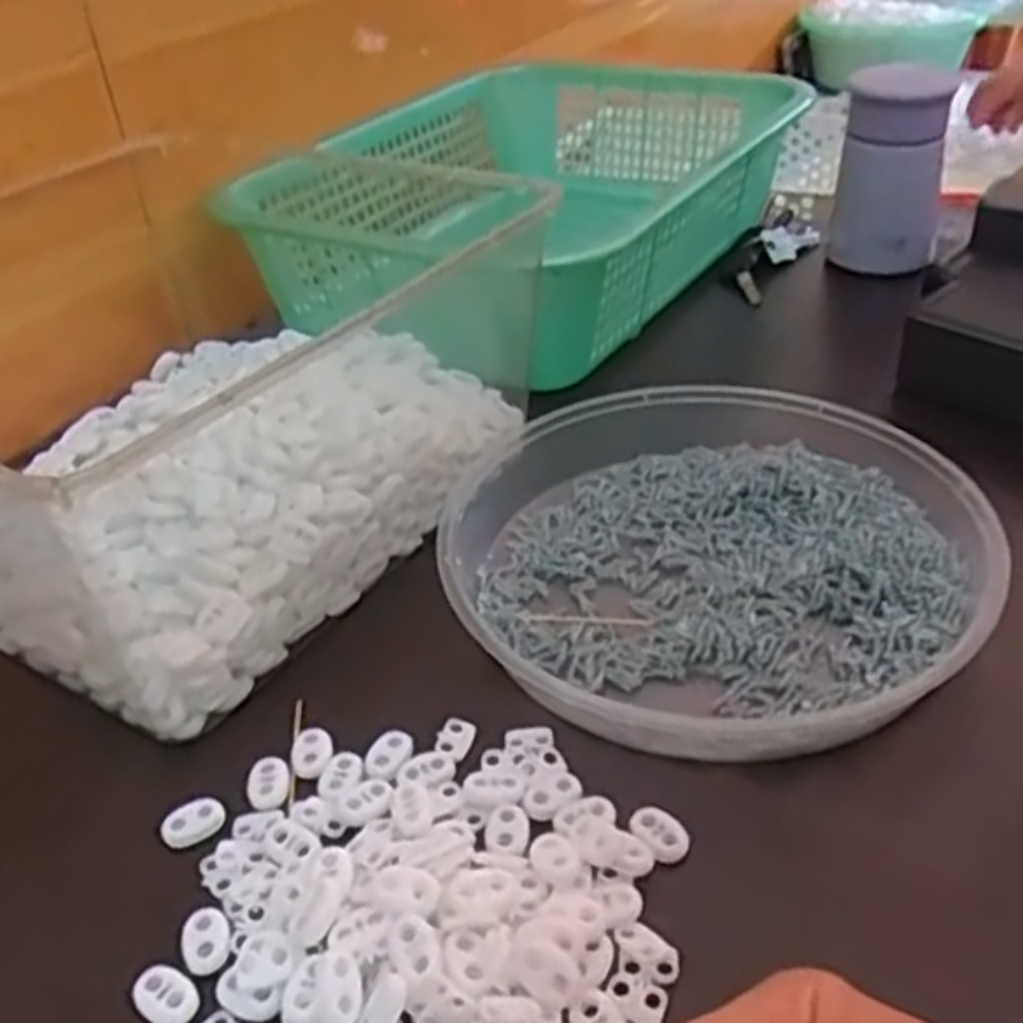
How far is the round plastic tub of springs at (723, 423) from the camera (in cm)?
46.4
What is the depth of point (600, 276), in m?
0.681
